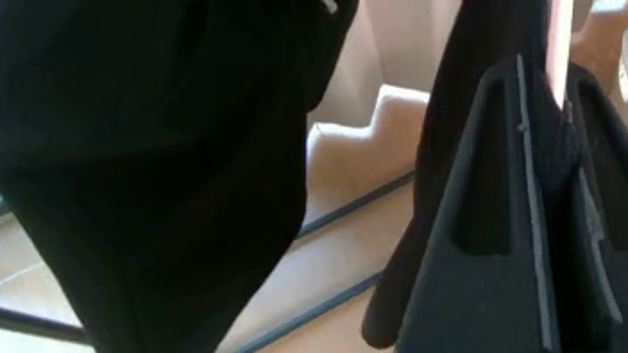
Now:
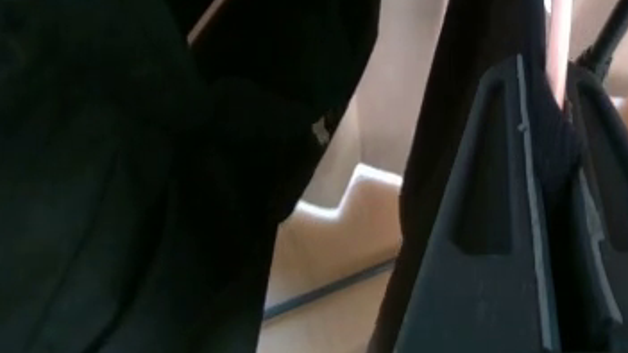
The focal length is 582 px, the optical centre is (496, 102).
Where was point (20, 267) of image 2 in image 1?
[114, 25]
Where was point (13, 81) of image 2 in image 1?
out of view
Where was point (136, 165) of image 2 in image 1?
out of view
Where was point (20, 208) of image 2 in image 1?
out of view
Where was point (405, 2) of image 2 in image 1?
out of view
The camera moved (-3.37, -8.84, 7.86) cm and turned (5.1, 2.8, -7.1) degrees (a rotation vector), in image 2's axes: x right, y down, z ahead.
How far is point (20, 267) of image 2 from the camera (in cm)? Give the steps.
Same point in image 1: (114, 25)
Lens distortion: too large to triangulate
Depth ≈ 18.5 cm
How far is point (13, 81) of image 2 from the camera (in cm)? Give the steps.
Same point in image 1: out of view, so can't triangulate
Depth ≈ 17.4 cm
